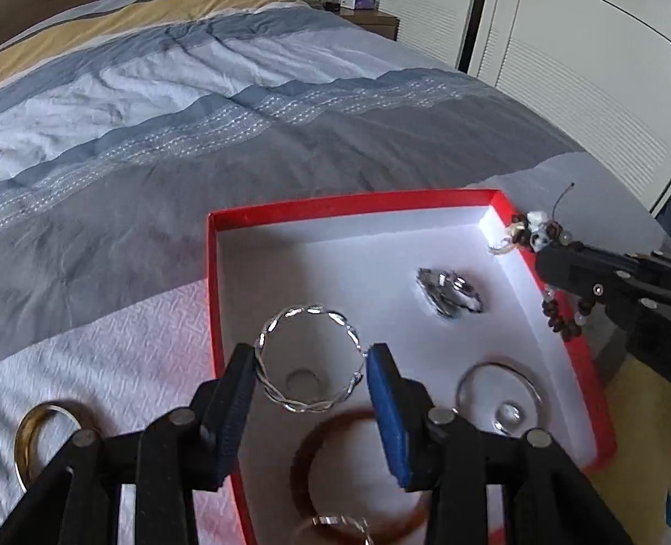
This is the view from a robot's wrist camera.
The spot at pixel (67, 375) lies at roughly 15.1cm from the camera.
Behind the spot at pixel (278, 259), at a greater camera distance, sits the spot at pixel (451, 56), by 93.4cm.
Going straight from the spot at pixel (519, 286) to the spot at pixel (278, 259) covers 17.0cm.
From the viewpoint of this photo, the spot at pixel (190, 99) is 34.8cm away.
